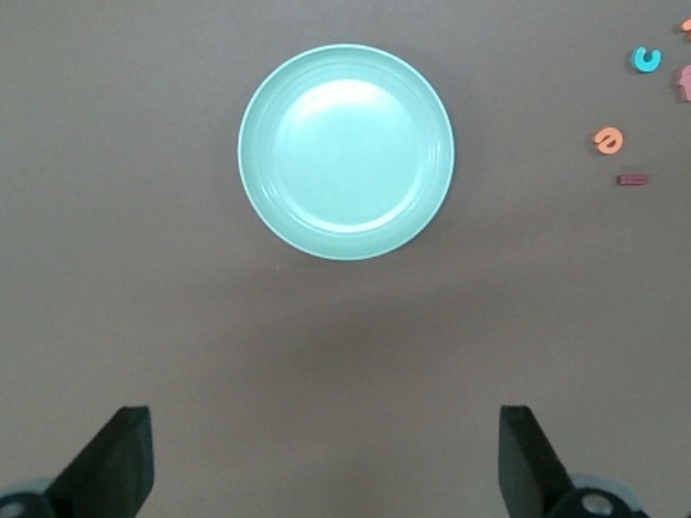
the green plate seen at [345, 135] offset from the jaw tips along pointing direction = 400 mm
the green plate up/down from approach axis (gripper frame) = Up by 84 mm
